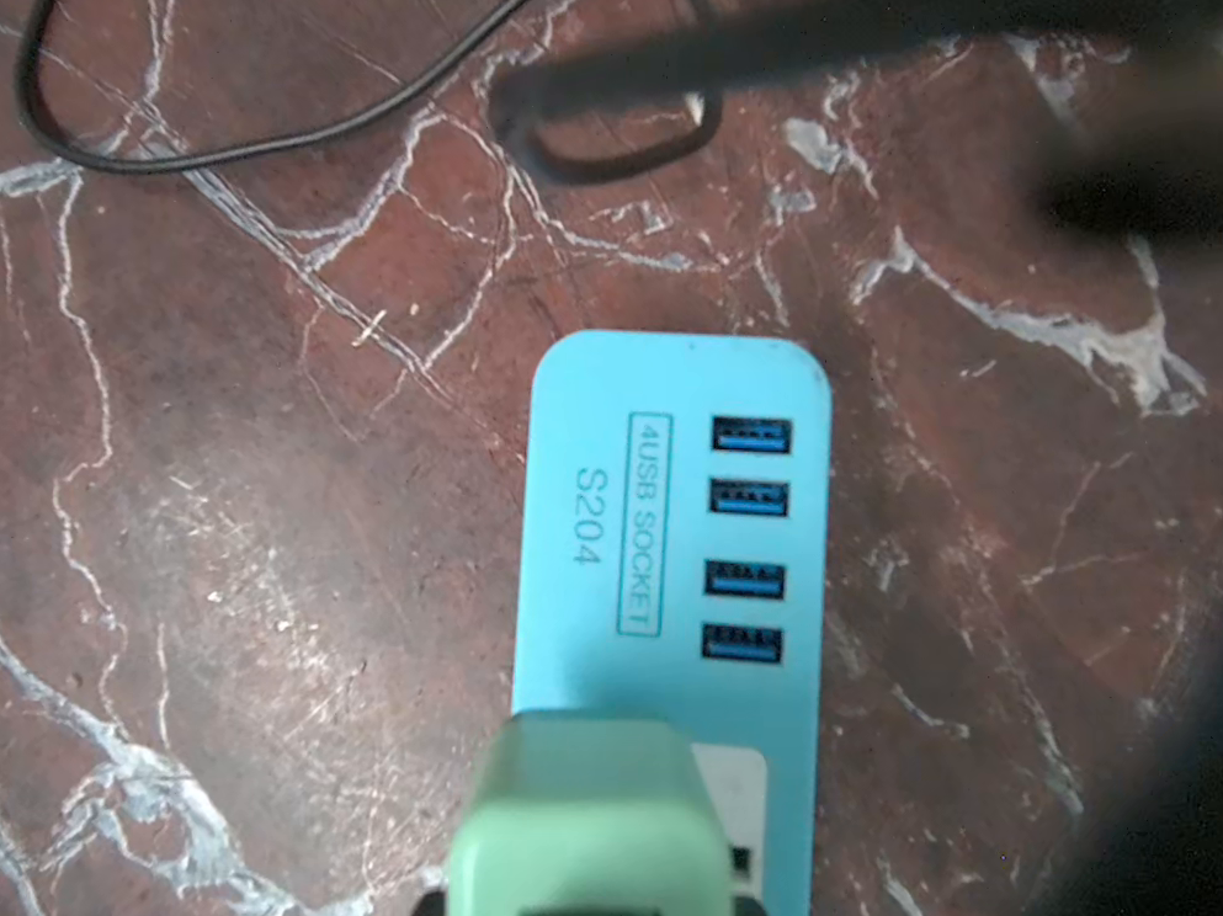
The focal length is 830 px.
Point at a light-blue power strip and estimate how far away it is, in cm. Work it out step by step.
Position in the image: (675, 457)
Edges: (516, 640), (819, 654)
Apparent span = sqrt((819 - 516)**2 + (654 - 640)**2) = 303 px
Physical span ~ 4.9 cm
Depth = focal length * physical span / apparent span = 830 * 4.9 / 303 = 13.4 cm
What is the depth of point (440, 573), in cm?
16.9
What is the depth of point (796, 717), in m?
0.131
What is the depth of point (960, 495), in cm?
16.0
